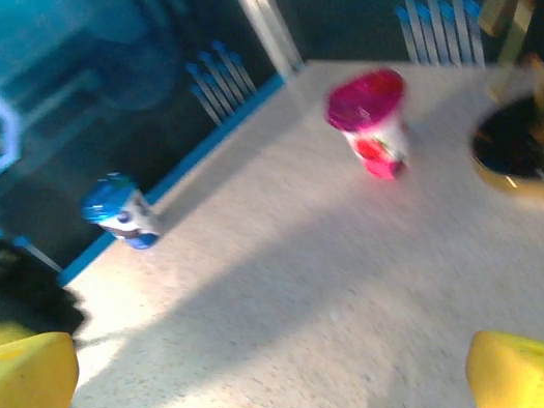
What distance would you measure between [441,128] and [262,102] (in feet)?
1.432

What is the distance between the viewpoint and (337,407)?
1.137 ft

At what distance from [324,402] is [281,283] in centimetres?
14.9

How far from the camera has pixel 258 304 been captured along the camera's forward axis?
0.468 meters

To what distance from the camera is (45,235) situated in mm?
728

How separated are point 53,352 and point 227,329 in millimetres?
397

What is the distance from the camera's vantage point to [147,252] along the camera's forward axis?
0.655 meters

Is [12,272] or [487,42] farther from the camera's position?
[487,42]

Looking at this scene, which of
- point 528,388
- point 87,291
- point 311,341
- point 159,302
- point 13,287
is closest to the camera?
point 528,388

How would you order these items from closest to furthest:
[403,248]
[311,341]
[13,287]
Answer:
[13,287], [311,341], [403,248]

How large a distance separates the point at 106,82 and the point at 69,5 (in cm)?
13.0

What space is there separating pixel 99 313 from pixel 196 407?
26.3 cm

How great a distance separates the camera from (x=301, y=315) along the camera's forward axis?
0.430 m

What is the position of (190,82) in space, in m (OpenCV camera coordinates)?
(-0.164, -0.244, 0.809)

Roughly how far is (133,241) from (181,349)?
0.237 m

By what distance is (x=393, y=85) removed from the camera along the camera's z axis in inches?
17.73

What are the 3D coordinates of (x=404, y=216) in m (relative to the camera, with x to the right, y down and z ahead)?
(0.149, 0.015, 0.457)

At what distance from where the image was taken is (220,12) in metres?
0.806

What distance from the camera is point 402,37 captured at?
0.653 m

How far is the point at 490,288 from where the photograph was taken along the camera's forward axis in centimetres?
35.7

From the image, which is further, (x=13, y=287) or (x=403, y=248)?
(x=403, y=248)

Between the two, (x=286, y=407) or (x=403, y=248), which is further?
(x=403, y=248)

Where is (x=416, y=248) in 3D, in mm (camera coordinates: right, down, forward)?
(149, 46, 422)
